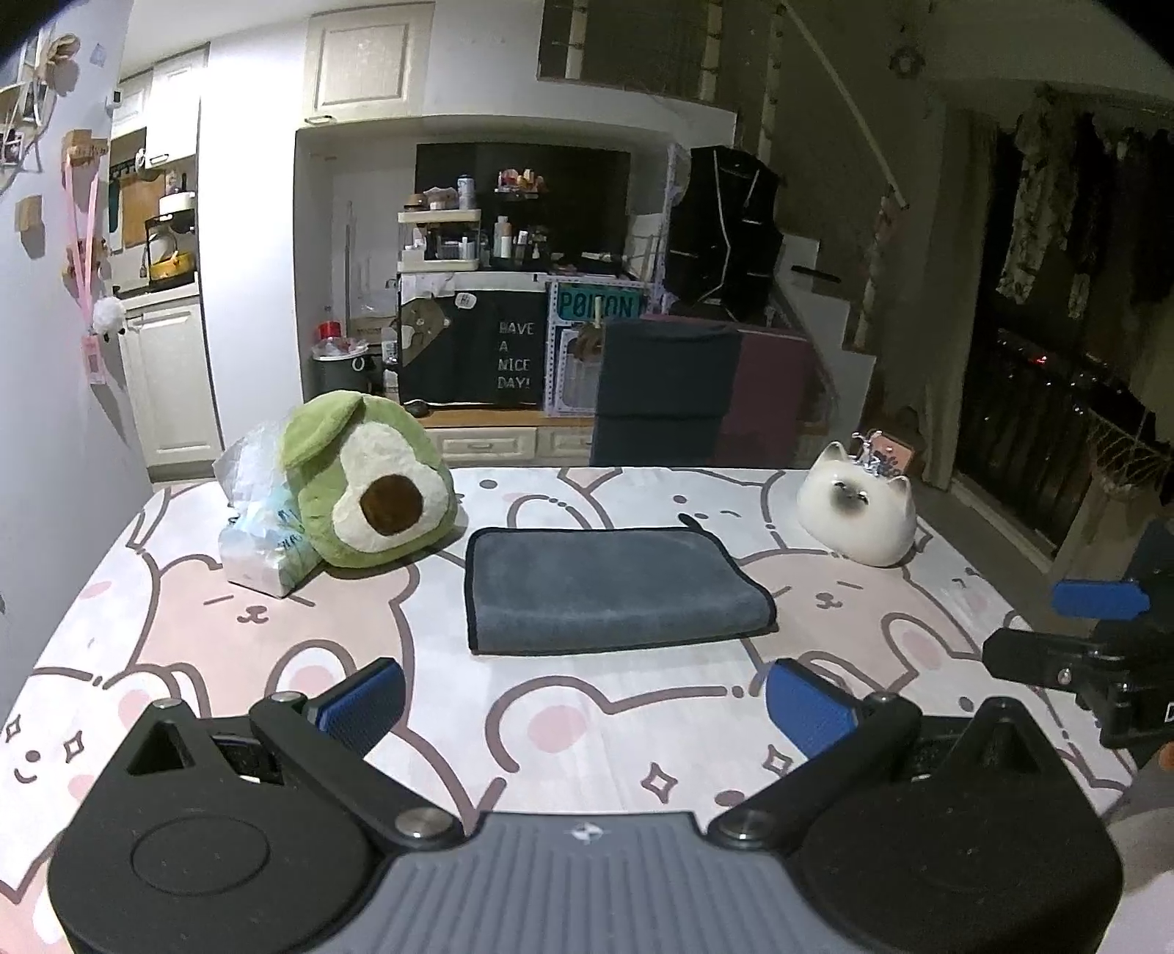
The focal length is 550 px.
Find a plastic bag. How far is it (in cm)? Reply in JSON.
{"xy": [257, 529], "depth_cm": 47.4}
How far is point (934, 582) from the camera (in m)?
0.62
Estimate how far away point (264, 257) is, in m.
1.64
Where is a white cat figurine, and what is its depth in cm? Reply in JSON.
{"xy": [858, 511], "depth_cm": 62.4}
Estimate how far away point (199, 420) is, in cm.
195.4
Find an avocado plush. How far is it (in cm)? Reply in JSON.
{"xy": [371, 492], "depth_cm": 52.4}
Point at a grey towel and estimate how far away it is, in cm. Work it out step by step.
Position in the image: (612, 588)
Endpoints: (464, 595), (751, 578)
Size in pixels = sqrt((751 - 464)**2 + (595 - 578)**2) = 288 px
Real size ~ 29.9 cm
Depth = focal length * real size / size in pixels = 550 * 29.9 / 288 = 57.1 cm
